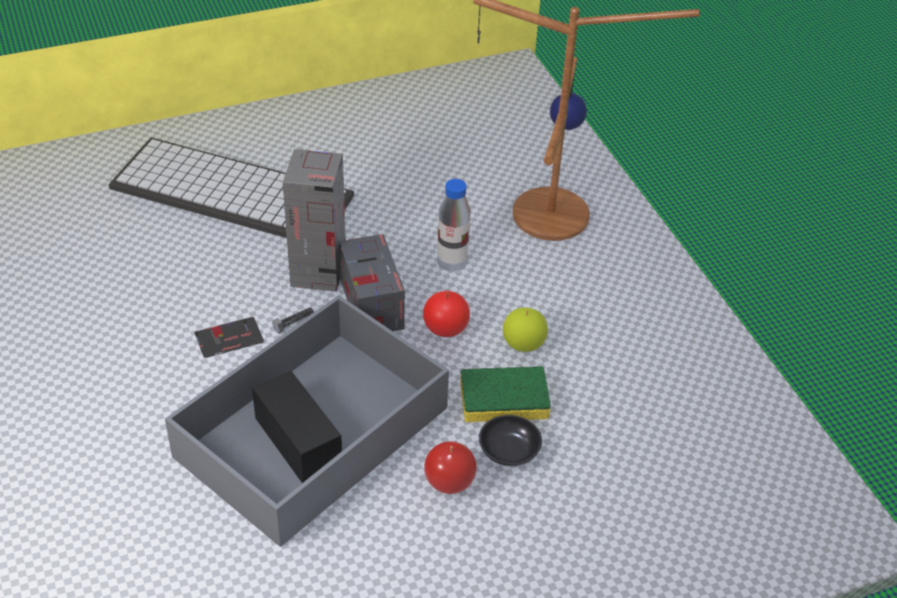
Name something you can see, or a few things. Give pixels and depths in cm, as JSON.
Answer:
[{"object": "bolt", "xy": [291, 320], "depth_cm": 176.6}, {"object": "box", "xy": [295, 424], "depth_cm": 156.5}]

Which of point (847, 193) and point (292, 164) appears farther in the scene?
point (847, 193)

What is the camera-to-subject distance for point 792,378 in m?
2.72

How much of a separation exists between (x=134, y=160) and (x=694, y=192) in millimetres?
1602

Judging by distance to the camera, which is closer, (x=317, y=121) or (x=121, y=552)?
(x=121, y=552)

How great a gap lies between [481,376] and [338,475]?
25.7 centimetres

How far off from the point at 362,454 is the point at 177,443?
228mm

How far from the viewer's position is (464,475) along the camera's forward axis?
1542 millimetres

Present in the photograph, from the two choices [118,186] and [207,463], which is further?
[118,186]

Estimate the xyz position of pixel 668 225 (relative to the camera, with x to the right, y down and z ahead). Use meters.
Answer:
(0.532, -0.177, 3.064)

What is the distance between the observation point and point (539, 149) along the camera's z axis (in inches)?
82.14

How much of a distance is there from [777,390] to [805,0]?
243.5 cm

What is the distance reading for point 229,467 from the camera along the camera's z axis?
1501mm

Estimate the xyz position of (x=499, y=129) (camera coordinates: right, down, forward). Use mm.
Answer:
(85, -284, 2121)

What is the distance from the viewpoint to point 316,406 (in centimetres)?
158.7

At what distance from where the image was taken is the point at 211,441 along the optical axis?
1620 millimetres

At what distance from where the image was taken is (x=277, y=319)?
5.770 ft

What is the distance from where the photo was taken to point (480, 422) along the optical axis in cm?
166.1
